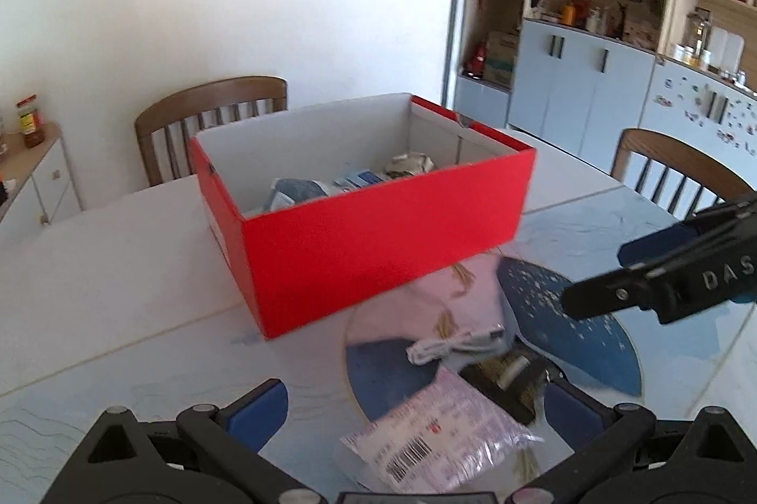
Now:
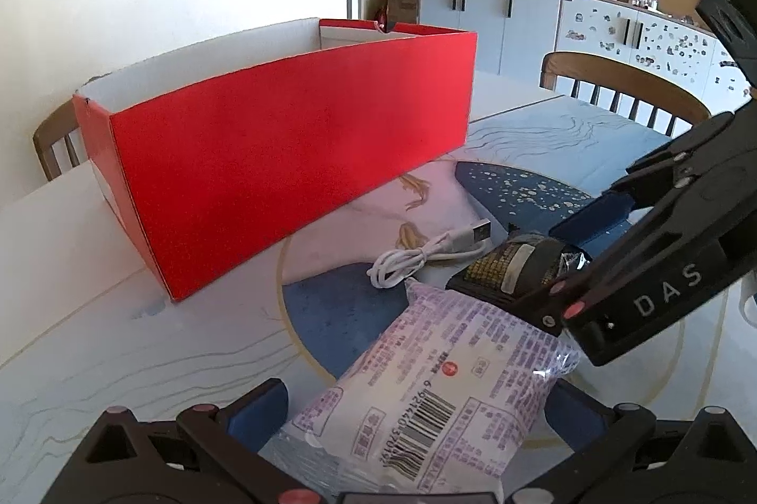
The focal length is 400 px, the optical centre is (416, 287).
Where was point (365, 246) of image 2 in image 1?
[411, 327]
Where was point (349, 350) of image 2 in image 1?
[383, 403]
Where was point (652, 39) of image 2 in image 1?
[735, 115]
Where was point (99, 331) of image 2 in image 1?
[203, 347]
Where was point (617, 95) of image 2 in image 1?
[684, 180]
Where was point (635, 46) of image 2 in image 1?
[718, 121]
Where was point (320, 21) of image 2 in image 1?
[412, 98]
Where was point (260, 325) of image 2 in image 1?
[326, 372]
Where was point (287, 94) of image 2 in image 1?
[370, 211]
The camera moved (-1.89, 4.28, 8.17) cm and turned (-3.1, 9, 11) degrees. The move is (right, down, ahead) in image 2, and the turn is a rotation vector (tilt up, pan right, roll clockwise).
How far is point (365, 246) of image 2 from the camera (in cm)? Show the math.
Same point in image 1: (411, 327)
Lens distortion: small
With the camera's turn undone = (411, 327) rotated by (3.1, -9, -11) degrees = (354, 312)
Parallax in y = 312 - 246 = 66 px
Pixels from centre = 312 - 287 = 25 px
Depth = (focal length × move down - pixels from centre × move ahead) / parallax = (400 × 4.28 - 25 × 8.17) / 66 = (1712 - 204.25) / 66 = 1507.75 / 66 = 22.8 cm
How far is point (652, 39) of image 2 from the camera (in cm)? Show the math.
Same point in image 1: (735, 115)
Lens distortion: too large to triangulate
Depth by eye ≈ 138.5 cm
